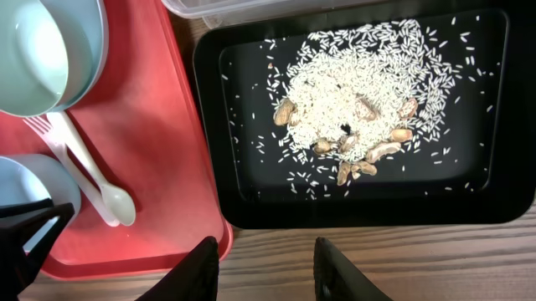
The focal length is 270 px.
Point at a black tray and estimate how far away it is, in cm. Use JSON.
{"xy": [386, 201], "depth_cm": 27.4}
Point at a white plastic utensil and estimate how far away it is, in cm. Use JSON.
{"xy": [115, 197], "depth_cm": 31.7}
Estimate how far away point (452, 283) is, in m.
0.294
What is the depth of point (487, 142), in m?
0.246
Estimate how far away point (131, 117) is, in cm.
29.3
